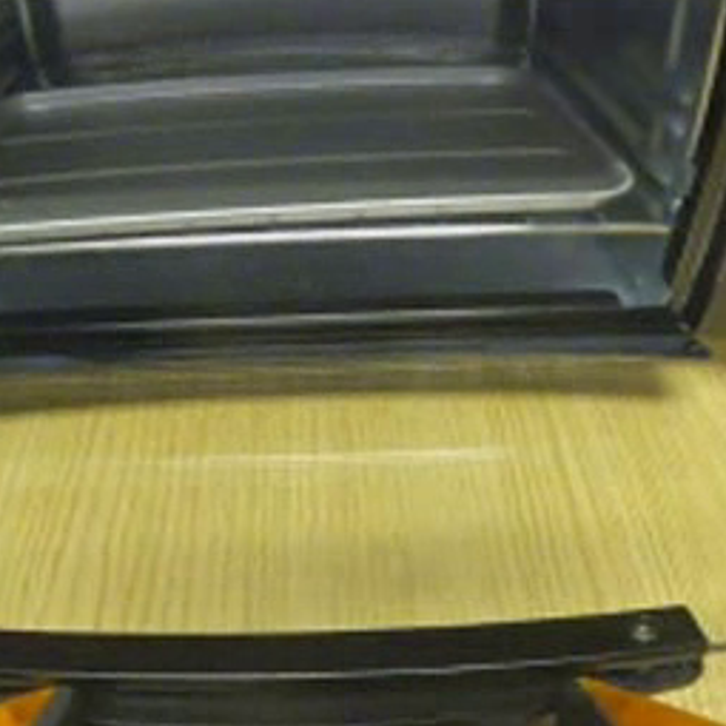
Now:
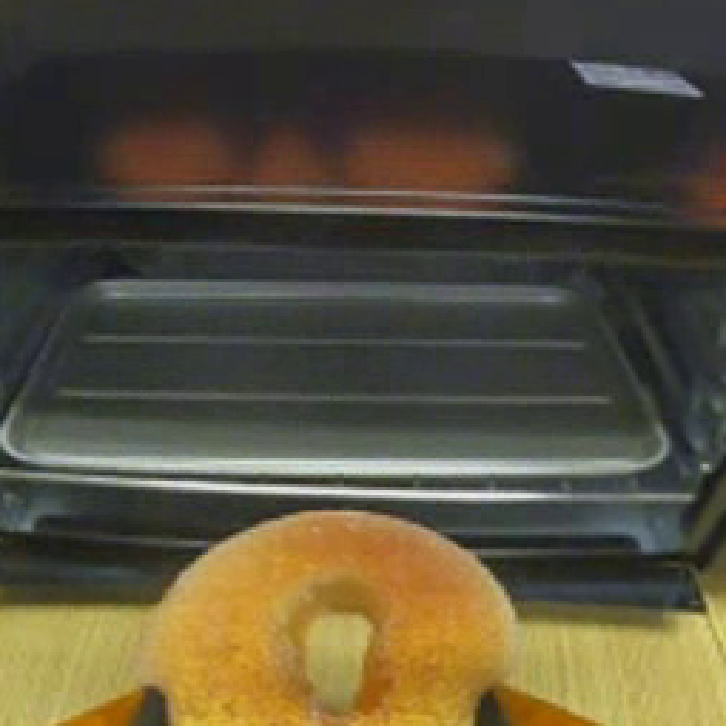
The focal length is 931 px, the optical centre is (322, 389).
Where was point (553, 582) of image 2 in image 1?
[529, 338]
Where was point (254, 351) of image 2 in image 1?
[181, 144]
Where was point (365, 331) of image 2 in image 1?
[297, 122]
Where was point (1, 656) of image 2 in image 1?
out of view
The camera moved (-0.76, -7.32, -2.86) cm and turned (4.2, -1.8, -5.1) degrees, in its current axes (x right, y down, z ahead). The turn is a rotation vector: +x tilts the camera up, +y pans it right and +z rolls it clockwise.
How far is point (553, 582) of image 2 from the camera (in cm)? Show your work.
Same point in image 1: (529, 338)
Lens distortion: too large to triangulate
Depth by eye ≈ 34.1 cm
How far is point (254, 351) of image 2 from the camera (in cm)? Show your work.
Same point in image 1: (181, 144)
Lens distortion: too large to triangulate
Depth by eye ≈ 40.4 cm
